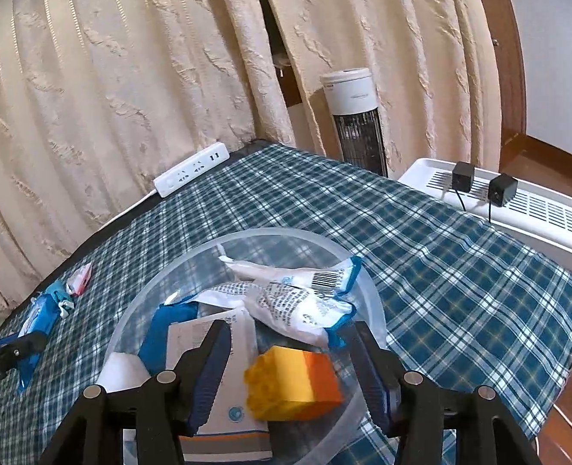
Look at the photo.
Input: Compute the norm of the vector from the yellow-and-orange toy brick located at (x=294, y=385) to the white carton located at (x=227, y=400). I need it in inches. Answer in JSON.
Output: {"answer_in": 1.8}
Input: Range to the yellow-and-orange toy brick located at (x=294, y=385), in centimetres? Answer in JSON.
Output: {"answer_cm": 11.2}
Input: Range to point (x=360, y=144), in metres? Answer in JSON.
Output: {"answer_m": 0.630}
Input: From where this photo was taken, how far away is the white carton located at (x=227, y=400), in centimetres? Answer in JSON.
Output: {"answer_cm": 12.6}
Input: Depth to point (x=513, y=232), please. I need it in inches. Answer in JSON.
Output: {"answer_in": 13.1}
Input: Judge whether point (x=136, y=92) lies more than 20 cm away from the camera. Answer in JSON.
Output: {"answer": true}
